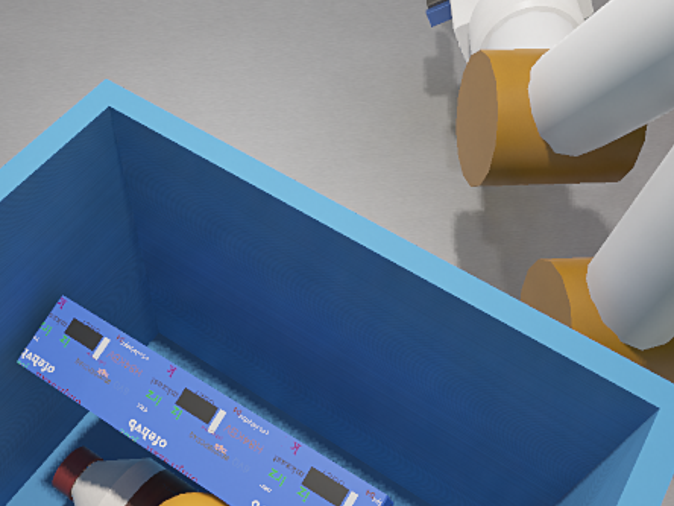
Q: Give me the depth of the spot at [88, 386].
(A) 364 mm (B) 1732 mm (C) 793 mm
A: A
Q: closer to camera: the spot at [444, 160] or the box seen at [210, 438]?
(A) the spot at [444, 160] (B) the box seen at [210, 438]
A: B
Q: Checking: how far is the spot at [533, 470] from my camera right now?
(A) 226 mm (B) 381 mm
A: B
